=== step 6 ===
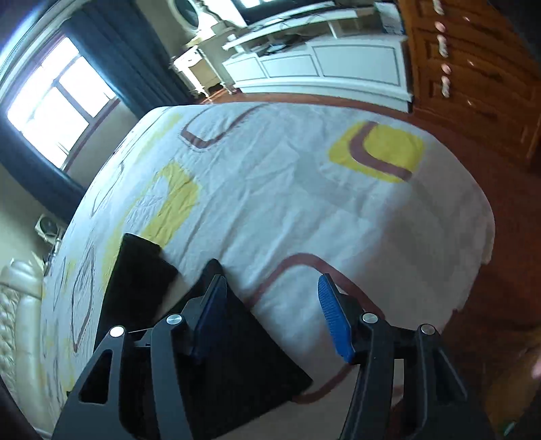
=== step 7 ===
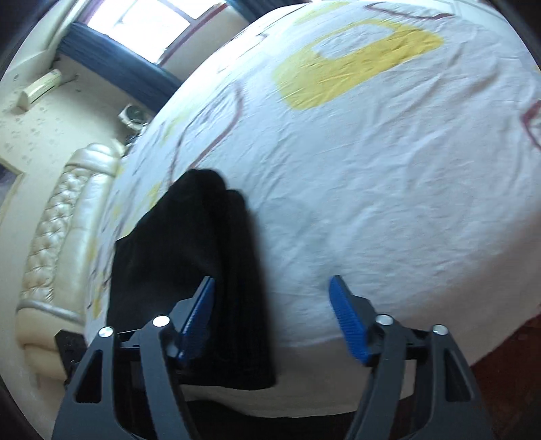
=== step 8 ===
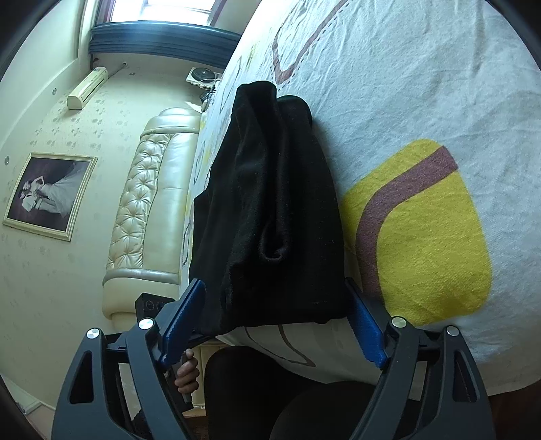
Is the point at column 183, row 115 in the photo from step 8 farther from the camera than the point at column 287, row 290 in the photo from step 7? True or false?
true
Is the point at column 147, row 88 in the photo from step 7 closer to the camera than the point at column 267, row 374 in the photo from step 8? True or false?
false
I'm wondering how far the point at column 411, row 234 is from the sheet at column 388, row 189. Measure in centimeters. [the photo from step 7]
3.3 centimeters
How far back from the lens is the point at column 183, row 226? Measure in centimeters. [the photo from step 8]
127.1 centimeters
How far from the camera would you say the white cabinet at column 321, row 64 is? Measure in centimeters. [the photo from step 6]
87.5 centimeters
